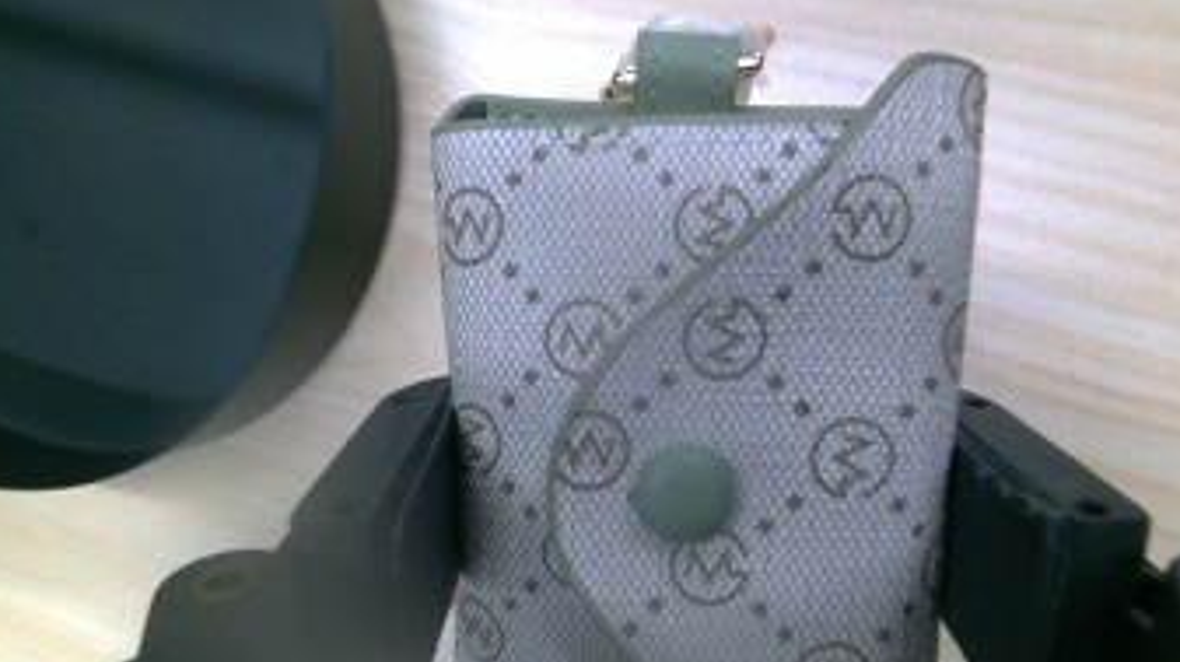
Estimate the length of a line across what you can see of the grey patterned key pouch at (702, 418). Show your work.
Actual size ≈ 4.7 cm
Endpoints: (460, 418), (954, 418)
Size in the image = 954 − 460 = 494 px
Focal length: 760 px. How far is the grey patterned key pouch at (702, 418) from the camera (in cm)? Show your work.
Distance from the camera = focal length × actual size / size in the image = 760 × 4.7 / 494 = 7.2 cm
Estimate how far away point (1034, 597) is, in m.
0.07
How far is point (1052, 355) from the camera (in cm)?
14.8
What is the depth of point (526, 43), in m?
0.15
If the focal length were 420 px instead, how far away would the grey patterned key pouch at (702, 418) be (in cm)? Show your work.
Distance from the camera = focal length × actual size / size in the image = 420 × 4.7 / 494 = 4.0 cm
